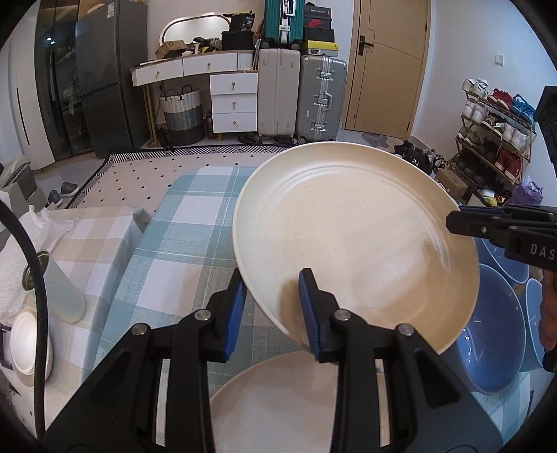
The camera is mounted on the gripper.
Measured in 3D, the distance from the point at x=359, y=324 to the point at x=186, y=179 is 0.537 m.
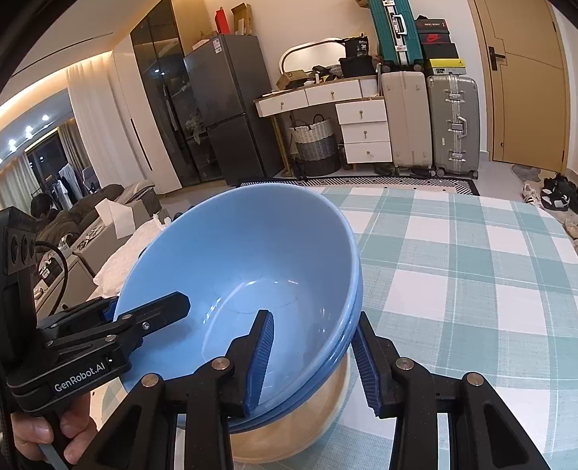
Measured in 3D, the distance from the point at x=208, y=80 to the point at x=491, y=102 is 2.654 m.
